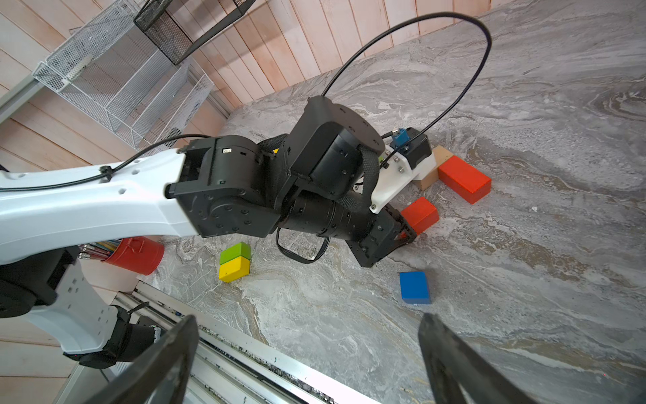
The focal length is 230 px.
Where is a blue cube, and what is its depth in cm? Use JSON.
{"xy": [414, 287], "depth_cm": 27.7}
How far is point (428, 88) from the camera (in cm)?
46.9
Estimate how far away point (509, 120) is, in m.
0.35
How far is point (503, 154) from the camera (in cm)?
33.0
